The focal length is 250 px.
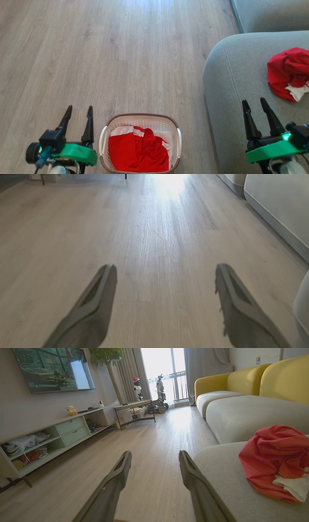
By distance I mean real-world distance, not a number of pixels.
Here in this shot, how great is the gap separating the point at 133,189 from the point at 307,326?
1728mm

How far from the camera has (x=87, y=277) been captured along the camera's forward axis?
101.7 cm

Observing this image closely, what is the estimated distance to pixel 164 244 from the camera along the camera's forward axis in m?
1.258

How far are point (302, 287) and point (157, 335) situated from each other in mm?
427

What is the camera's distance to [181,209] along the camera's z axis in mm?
1691

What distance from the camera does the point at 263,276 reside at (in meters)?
1.022

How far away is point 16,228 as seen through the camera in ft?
4.634

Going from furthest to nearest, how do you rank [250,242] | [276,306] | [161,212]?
1. [161,212]
2. [250,242]
3. [276,306]

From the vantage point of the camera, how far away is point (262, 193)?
1.434 meters

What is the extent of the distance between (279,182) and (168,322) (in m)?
0.959

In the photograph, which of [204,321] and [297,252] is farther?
[297,252]

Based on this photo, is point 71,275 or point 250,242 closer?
point 71,275

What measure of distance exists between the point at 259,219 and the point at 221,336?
3.478 ft

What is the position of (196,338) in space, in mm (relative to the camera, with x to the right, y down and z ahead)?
(123, 230, 754)

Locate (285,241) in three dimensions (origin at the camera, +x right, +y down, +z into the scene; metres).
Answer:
(0.706, -0.102, 1.304)

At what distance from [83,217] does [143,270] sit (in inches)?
27.12

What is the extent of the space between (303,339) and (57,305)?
75.8cm

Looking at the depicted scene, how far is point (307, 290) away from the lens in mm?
618

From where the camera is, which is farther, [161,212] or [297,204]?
[161,212]

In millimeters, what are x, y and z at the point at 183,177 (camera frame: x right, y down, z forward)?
(290, -846, 2479)

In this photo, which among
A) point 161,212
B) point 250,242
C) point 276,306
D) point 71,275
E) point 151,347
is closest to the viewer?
point 151,347

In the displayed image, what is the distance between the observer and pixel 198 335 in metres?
0.764

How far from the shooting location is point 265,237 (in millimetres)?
1331
